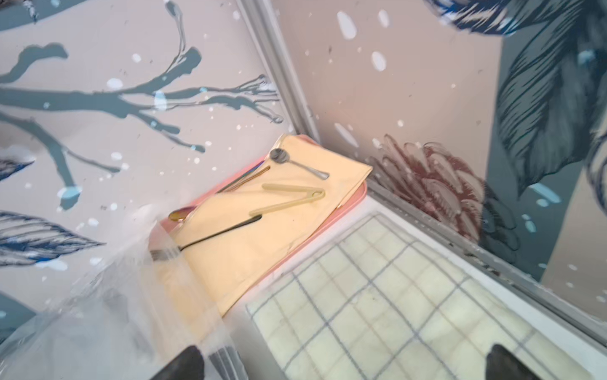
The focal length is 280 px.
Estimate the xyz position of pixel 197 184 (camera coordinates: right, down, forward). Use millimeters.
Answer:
(-217, -10, 628)

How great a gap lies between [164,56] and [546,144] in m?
0.566

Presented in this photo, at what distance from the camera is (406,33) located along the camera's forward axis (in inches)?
11.77

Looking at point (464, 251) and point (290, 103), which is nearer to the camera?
point (464, 251)

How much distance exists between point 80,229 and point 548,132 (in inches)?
27.73

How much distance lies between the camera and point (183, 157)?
59.9 centimetres

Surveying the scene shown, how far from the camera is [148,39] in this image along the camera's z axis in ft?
1.654

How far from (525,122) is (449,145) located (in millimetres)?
100

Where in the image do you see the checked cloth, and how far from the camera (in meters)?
[394,320], 0.277 meters

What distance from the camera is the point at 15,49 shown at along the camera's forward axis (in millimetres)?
444

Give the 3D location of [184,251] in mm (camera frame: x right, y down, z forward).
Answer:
(-207, 104, 532)

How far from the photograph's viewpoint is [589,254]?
0.804 feet

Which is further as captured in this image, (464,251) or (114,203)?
(114,203)

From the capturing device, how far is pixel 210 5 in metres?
0.523

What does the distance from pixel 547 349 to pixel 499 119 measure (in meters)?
0.201

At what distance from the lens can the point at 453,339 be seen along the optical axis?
249mm

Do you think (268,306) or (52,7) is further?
(52,7)

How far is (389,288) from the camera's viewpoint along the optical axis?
0.981 ft
